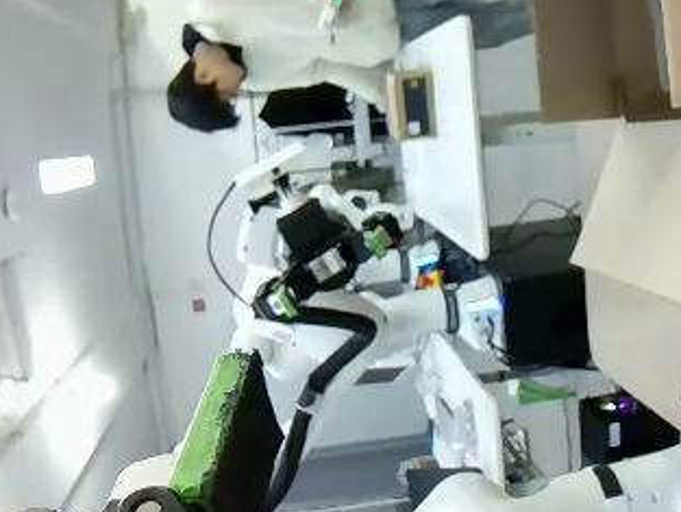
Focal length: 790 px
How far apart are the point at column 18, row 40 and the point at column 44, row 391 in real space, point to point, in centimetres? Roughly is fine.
165 centimetres
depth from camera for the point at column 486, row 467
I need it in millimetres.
2049 millimetres
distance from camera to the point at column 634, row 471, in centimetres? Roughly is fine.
90 centimetres
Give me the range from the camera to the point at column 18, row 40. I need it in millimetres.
3547 millimetres
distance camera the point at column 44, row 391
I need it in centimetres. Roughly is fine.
353 centimetres
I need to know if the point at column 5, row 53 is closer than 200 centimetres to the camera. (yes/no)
No
